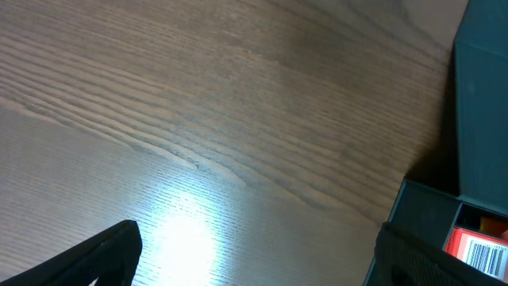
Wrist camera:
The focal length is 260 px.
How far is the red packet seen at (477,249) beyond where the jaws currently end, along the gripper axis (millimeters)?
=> Looks like 95 millimeters.
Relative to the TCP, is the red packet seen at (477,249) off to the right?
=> Yep.
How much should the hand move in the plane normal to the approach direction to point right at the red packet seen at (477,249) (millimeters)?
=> It's 201 millimeters to the right and 115 millimeters down.
